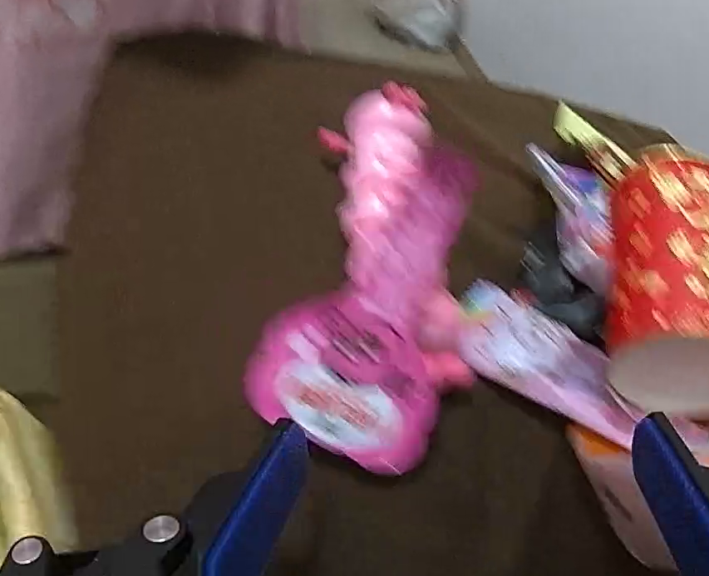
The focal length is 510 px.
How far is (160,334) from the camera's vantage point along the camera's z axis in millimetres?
159

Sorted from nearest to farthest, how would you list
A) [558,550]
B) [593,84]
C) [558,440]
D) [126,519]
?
[126,519]
[558,550]
[558,440]
[593,84]

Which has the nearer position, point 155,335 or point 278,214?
point 155,335

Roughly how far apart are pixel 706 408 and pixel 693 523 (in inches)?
4.06

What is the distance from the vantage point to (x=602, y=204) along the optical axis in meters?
0.26

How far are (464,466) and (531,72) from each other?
51.60 inches

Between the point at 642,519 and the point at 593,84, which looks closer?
the point at 642,519

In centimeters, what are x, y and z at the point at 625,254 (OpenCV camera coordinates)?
(9.5, -1.2, 16.3)

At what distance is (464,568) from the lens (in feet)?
0.44

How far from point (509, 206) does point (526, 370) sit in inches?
4.36

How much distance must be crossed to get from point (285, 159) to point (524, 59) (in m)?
1.26

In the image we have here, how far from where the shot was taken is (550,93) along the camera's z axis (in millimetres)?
1148

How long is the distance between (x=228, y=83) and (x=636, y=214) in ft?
0.70

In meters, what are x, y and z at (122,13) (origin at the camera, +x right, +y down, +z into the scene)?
(-0.159, -0.172, 0.271)

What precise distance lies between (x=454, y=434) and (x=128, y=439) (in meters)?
0.10

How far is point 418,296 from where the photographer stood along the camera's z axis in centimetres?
17.0

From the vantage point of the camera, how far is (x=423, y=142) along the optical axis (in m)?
0.23

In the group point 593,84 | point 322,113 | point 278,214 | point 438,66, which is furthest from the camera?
point 438,66

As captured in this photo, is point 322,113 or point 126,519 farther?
point 322,113

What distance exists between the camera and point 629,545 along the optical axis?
5.48 inches

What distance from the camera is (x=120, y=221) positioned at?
183 mm

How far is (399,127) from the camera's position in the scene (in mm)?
225

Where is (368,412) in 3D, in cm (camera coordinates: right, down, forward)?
(0.3, 3.6, 14.4)
